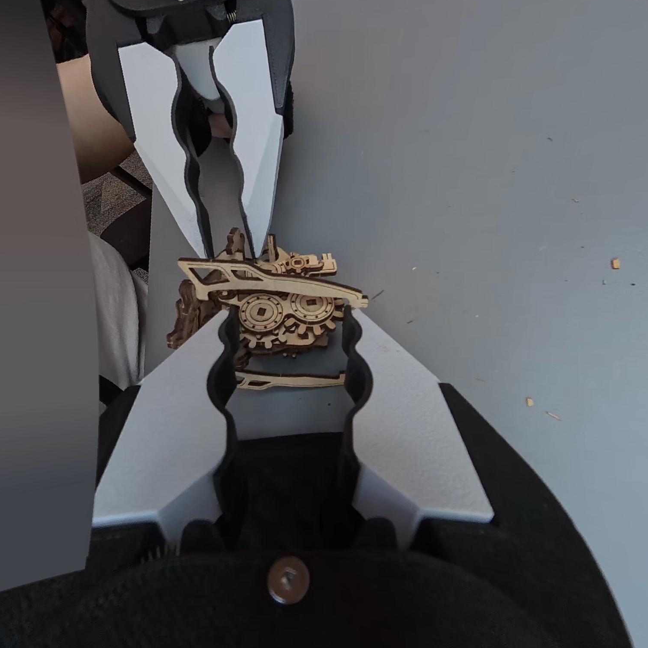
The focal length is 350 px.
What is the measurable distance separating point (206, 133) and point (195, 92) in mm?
29

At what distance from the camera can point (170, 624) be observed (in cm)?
4.2

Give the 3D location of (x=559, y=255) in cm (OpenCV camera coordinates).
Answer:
(9.7, -2.8, 15.7)

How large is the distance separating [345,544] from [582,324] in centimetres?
12.9

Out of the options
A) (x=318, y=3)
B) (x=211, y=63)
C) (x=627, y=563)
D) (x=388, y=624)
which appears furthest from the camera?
(x=318, y=3)

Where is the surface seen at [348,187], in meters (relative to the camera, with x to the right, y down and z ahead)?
(0.013, -0.080, 0.213)

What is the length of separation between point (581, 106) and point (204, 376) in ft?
0.656

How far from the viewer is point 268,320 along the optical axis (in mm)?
146

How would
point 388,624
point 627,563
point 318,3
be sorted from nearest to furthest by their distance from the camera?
1. point 388,624
2. point 627,563
3. point 318,3

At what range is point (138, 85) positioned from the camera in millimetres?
157

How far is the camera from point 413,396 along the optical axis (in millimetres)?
90

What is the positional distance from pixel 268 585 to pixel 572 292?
0.515 feet

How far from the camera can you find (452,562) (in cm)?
5.6

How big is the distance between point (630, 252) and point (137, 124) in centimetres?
21.5

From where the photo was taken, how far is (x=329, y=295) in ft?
0.462

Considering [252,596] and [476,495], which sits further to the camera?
[476,495]

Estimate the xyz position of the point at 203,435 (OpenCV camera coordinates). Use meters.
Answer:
(-0.027, 0.025, 0.074)

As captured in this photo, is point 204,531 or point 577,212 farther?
point 577,212

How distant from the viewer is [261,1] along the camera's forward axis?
15.7 centimetres

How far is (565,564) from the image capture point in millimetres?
58

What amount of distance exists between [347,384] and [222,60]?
15.5 centimetres

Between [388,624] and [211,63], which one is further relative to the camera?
[211,63]

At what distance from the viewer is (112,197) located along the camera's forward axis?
175.1 centimetres
